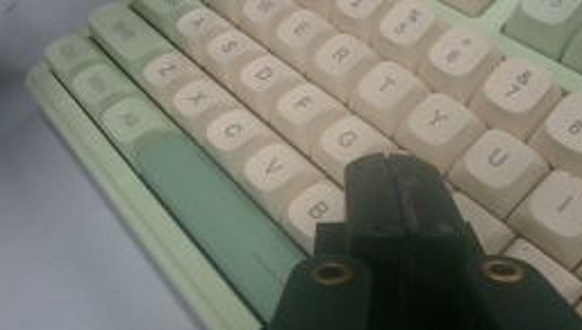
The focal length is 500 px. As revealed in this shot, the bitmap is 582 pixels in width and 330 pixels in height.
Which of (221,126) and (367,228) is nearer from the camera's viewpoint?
(367,228)

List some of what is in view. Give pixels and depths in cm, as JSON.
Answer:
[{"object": "keyboard", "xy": [553, 73], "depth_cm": 12.3}]

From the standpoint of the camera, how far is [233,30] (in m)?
0.17

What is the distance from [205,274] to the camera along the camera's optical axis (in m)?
0.13

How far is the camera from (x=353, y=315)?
0.205ft

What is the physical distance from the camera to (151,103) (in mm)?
163

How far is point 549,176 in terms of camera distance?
10.6 centimetres

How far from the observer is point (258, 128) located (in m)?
0.14

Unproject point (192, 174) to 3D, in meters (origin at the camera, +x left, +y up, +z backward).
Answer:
(0.027, -0.003, -0.142)

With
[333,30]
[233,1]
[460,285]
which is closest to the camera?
[460,285]

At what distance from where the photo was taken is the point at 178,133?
153mm

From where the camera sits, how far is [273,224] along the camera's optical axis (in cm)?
12.6

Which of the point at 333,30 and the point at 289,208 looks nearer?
the point at 289,208

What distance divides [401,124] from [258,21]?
6.4 cm

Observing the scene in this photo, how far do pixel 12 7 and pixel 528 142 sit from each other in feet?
0.84

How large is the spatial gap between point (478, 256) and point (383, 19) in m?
0.09

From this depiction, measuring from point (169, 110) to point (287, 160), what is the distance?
0.05 m

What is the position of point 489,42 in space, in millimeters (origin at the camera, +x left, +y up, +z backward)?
(-53, 32, -127)
